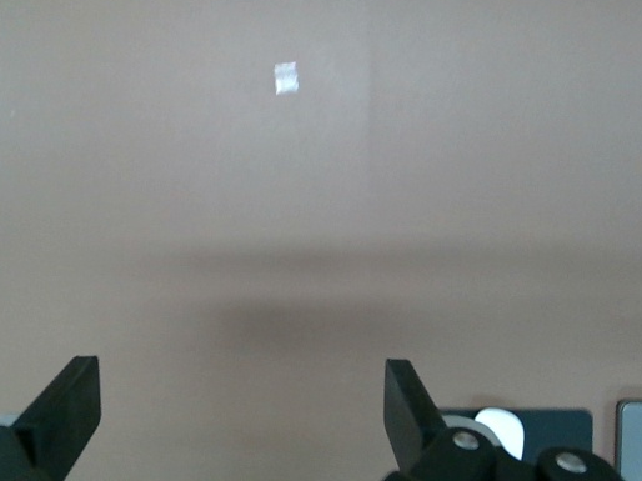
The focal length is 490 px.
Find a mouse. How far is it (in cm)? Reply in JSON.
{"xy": [496, 427], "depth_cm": 54.0}
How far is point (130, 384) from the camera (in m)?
0.584
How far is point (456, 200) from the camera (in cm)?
53.4
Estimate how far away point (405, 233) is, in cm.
54.1
